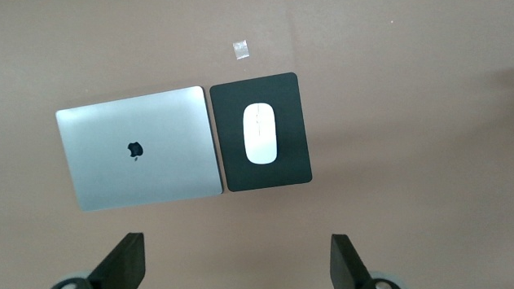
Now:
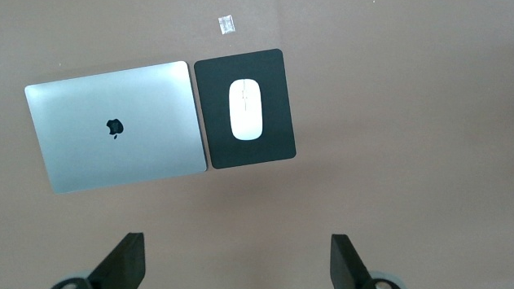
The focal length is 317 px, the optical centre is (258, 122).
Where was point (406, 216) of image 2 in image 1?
[432, 246]
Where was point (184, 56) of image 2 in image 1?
[200, 81]
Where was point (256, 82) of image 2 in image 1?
[270, 106]
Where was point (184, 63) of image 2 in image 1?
[200, 88]
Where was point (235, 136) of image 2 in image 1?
[250, 160]
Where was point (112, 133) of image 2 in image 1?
[132, 155]
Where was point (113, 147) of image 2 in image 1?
[134, 169]
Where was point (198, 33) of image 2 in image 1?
[213, 59]
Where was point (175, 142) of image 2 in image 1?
[192, 165]
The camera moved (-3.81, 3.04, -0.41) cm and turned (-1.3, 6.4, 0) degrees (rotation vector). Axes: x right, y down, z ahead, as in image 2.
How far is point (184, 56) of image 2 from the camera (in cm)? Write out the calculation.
In image 1: (200, 81)
Lens distortion: small
With the camera's turn undone = (200, 81) rotated by (1.3, -6.4, 0) degrees = (162, 72)
Shift in x = 162 - 184 = -22 px
Pixels from centre = 162 - 258 = -96 px
Depth = (focal length * move right - pixels from centre * move ahead) / shift = (317 * (-3.81) - (-96) * (-0.41)) / (-22) = (-1207.77 - 39.36) / (-22) = -1247.13 / (-22) = 56.7 cm
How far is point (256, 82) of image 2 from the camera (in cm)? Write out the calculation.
In image 1: (270, 106)
Lens distortion: small
With the camera's turn undone = (270, 106) rotated by (1.3, -6.4, 0) degrees = (235, 99)
Shift in x = 235 - 256 = -21 px
Pixels from centre = 235 - 258 = -23 px
Depth = (focal length * move right - pixels from centre * move ahead) / shift = (317 * (-3.81) - (-23) * (-0.41)) / (-21) = (-1207.77 - 9.43) / (-21) = -1217.2 / (-21) = 58.0 cm
